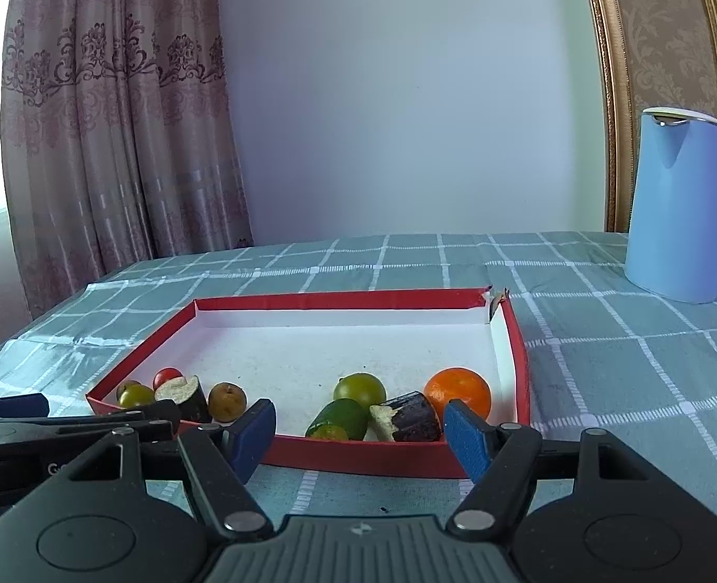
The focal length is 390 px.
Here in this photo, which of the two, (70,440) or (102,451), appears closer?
(102,451)

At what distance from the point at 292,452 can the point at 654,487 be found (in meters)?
0.190

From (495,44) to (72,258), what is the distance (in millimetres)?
1299

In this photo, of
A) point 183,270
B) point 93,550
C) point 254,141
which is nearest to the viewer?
point 93,550

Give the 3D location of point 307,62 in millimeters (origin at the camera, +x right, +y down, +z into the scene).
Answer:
(-165, -748, 1111)

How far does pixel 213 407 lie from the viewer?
25.4cm

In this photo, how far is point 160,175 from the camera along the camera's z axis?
1.027m

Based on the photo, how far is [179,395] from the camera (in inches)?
9.55

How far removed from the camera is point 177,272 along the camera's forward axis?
0.651 metres

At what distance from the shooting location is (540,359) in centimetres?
29.4

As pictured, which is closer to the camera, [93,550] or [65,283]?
[93,550]

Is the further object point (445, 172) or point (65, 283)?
point (445, 172)

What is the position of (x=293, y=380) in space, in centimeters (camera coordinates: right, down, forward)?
(-5.2, 7.1, 30.6)

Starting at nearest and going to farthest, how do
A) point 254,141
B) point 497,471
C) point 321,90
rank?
point 497,471, point 321,90, point 254,141

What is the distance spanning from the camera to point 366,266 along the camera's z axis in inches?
21.36

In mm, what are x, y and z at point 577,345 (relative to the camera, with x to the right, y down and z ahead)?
(195, 45, 305)

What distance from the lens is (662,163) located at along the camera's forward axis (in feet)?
1.108

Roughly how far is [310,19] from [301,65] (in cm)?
16.7

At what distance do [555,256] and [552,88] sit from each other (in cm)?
65.2

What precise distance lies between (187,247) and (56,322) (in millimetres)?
678

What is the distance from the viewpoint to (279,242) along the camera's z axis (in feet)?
4.649

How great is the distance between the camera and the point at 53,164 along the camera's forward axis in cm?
76.5

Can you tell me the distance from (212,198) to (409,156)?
2.271 feet
